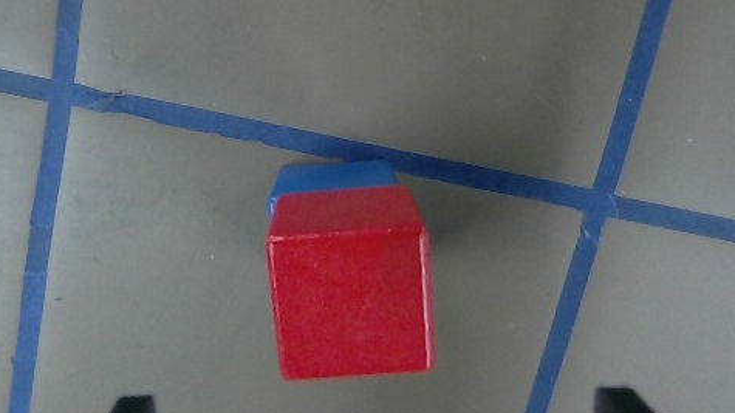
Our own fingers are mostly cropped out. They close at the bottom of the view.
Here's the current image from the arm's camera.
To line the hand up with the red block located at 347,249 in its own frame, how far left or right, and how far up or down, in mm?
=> left by 3 mm, up by 20 mm
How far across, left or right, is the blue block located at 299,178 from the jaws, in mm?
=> left by 20 mm
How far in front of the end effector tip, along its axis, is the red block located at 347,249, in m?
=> 0.062 m
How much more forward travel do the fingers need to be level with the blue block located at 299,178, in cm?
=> 13.5 cm
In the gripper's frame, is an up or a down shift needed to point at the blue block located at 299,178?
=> up
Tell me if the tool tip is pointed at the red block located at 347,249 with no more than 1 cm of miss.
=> nope
